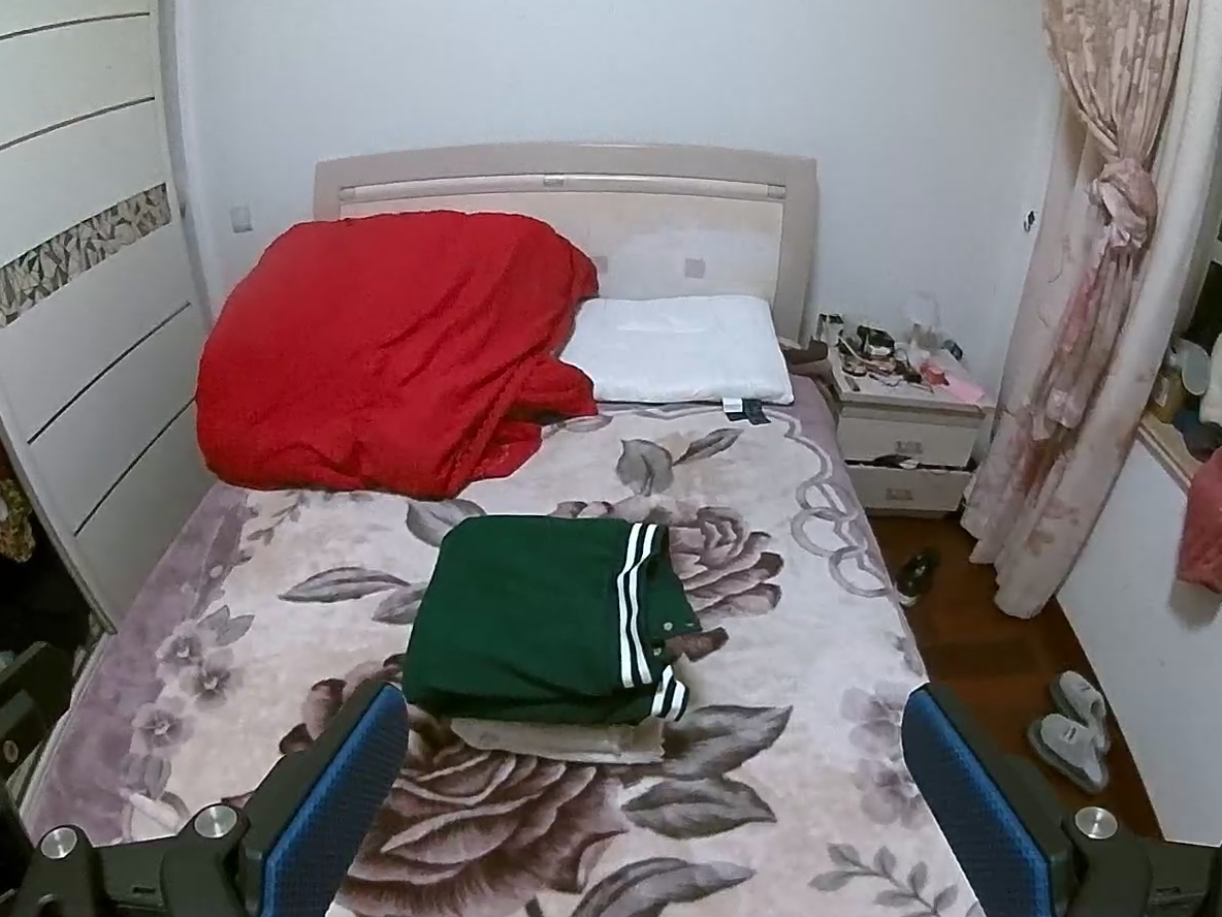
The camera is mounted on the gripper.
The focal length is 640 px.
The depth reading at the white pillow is 5.7 ft.
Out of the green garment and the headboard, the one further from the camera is the headboard.
